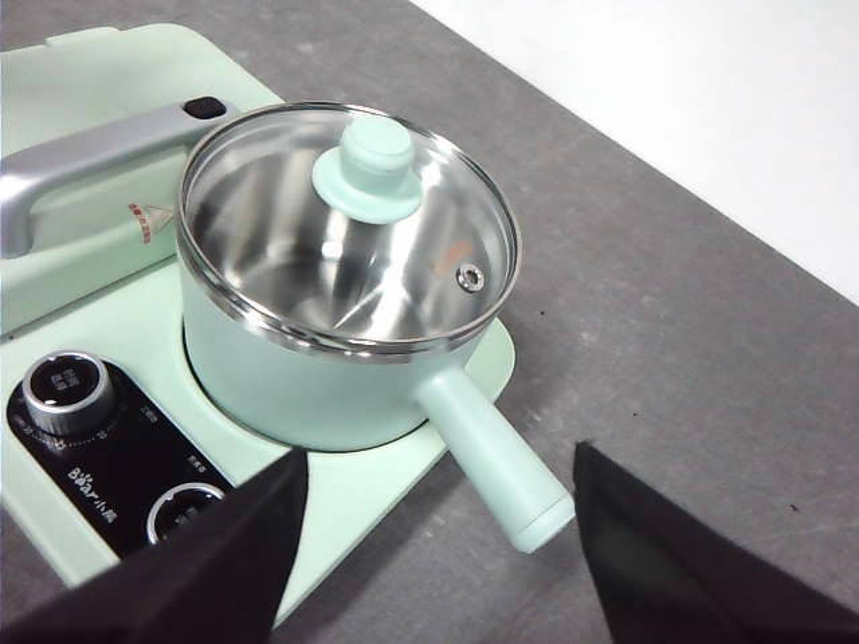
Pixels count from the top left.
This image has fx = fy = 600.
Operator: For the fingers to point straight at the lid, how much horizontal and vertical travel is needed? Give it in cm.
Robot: Left 3.9 cm; up 1.7 cm
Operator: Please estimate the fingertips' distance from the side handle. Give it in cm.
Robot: 13.3 cm
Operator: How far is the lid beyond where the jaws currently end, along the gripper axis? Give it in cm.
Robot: 15.7 cm
